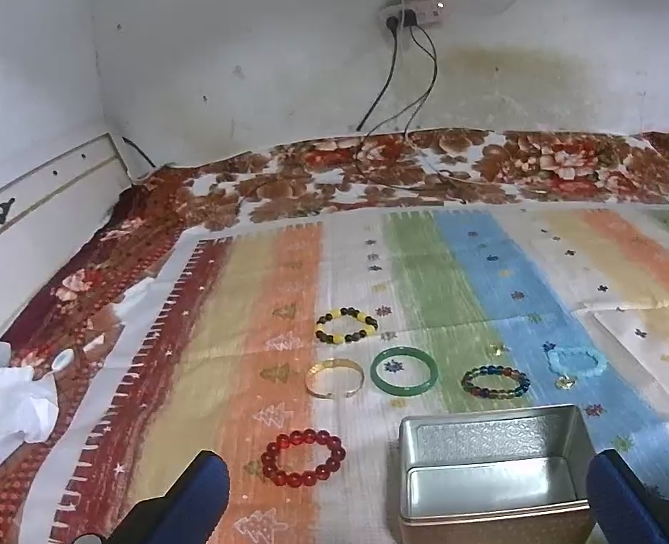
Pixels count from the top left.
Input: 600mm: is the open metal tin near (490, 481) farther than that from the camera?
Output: no
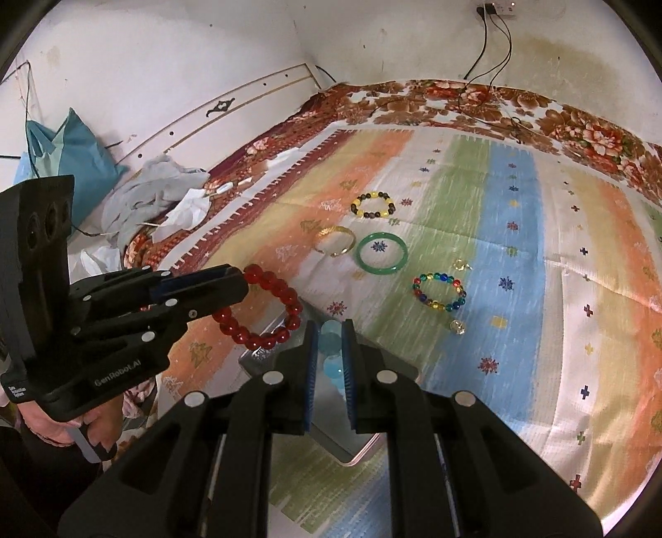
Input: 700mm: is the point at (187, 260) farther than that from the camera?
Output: no
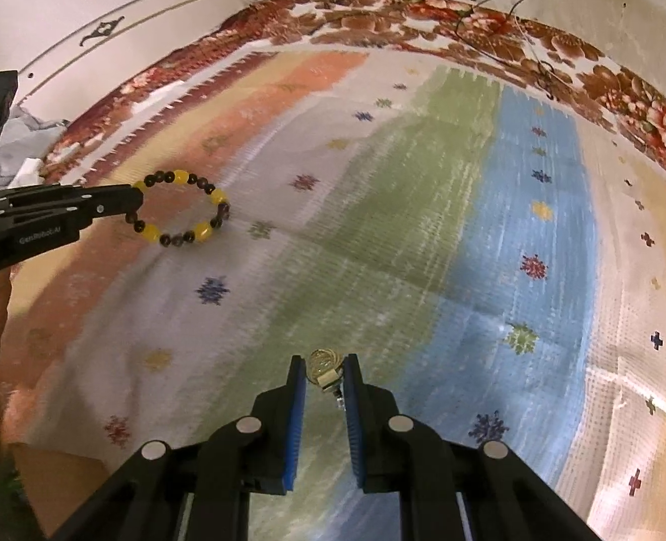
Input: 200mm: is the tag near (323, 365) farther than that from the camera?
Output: no
